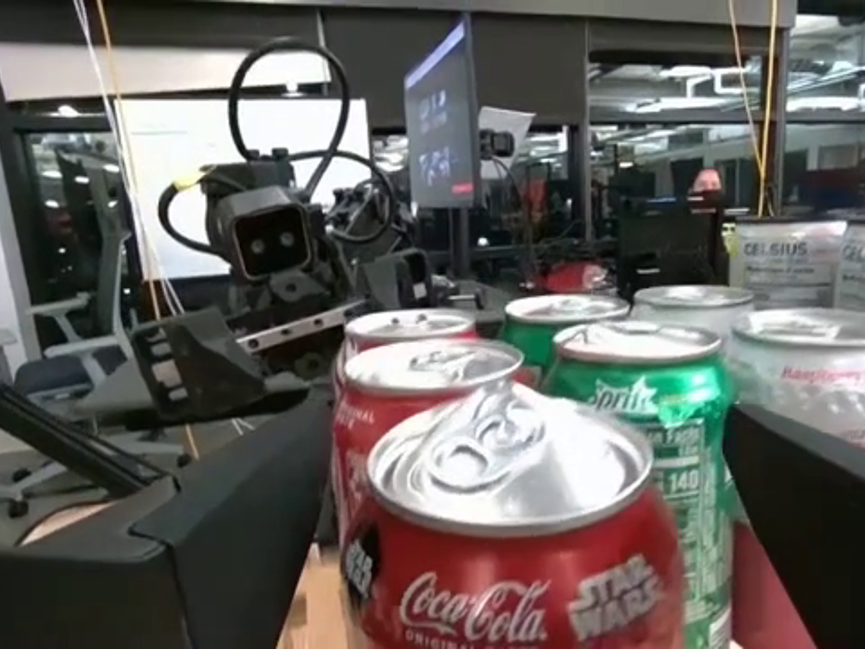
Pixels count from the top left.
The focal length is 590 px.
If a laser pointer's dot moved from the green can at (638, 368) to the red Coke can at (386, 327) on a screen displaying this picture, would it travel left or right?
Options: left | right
left
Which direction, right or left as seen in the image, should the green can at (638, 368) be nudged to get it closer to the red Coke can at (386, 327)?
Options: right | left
left
